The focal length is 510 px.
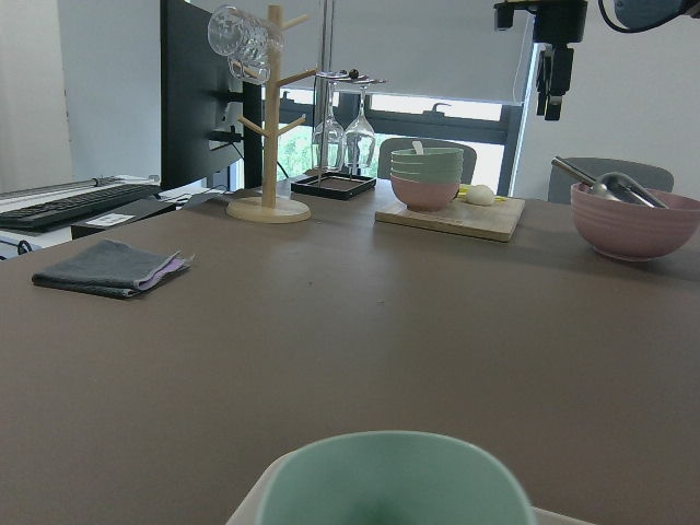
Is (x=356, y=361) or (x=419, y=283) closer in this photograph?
(x=356, y=361)

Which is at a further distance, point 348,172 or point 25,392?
point 348,172

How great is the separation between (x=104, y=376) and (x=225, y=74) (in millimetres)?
795

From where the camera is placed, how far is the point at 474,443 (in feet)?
1.134

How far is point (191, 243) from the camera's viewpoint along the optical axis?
703 mm

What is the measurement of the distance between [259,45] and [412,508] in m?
0.704

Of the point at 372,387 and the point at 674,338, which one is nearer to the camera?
the point at 372,387

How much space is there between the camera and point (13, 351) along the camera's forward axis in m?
0.409

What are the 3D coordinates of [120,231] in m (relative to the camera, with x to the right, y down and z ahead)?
(-0.329, -0.049, 0.728)

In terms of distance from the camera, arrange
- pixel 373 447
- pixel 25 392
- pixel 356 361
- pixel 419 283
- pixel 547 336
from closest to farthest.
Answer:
pixel 373 447, pixel 25 392, pixel 356 361, pixel 547 336, pixel 419 283

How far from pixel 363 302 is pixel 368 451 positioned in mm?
343

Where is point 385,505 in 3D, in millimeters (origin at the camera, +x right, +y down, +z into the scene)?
(15, 102, 217)

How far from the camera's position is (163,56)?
0.781 metres

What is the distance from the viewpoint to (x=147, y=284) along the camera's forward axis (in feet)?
1.756

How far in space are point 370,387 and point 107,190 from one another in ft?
3.531

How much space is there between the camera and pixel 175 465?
304 millimetres

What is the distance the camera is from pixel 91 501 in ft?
0.900

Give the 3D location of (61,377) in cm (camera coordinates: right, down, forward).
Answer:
(-21.6, 8.4, 38.0)

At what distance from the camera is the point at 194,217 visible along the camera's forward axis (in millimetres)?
828

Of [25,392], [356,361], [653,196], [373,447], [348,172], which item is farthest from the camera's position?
[348,172]

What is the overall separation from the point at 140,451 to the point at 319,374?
147 mm

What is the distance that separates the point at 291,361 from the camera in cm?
42.8

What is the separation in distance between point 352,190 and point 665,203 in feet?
1.857
